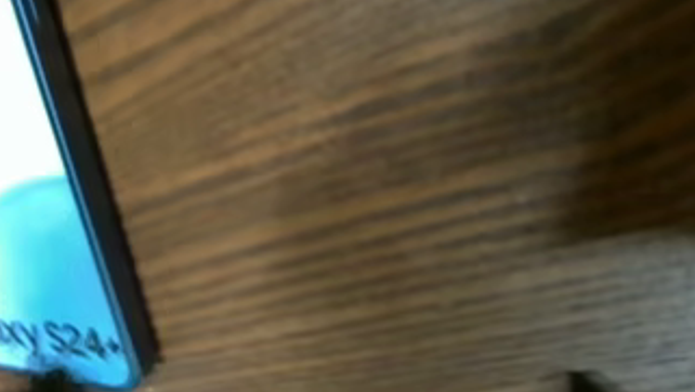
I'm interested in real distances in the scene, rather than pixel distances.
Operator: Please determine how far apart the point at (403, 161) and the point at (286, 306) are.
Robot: about 45 mm
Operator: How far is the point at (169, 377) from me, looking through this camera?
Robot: about 177 mm
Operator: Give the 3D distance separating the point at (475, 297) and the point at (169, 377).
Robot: about 85 mm
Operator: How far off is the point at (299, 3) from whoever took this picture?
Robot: about 122 mm
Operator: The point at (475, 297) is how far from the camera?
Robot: about 132 mm
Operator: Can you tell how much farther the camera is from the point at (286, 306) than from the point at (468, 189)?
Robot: about 28 mm
